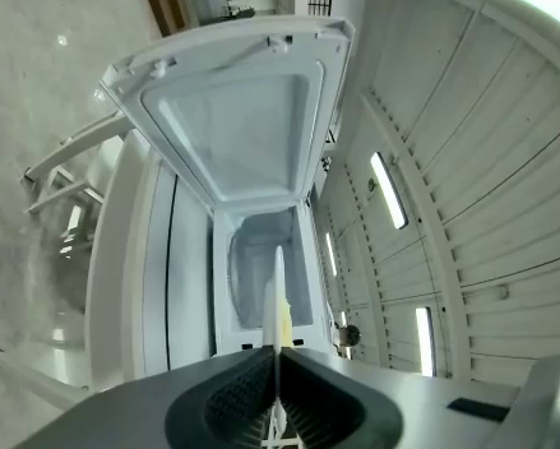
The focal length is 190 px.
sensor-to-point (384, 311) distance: 2.98 m
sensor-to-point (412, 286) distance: 2.30 m
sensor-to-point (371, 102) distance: 2.76 m
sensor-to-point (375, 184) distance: 2.68 m
